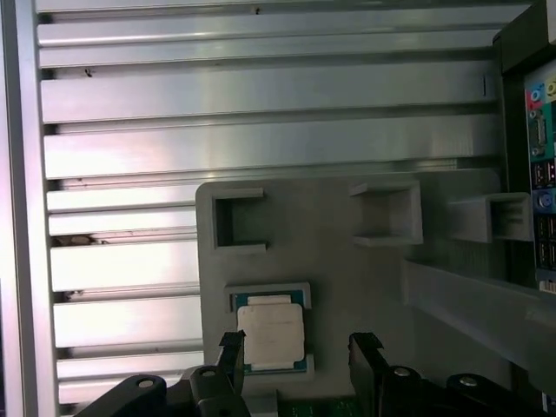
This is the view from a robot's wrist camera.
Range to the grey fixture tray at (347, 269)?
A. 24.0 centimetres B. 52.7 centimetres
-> A
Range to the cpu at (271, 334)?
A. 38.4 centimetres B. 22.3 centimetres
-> B
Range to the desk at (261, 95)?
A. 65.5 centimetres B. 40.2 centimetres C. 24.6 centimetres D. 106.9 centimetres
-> C
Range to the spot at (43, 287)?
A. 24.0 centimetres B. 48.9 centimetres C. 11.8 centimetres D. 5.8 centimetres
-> A
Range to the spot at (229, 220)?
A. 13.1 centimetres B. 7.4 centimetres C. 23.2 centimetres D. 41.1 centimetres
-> C
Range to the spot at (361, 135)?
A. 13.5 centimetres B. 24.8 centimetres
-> B
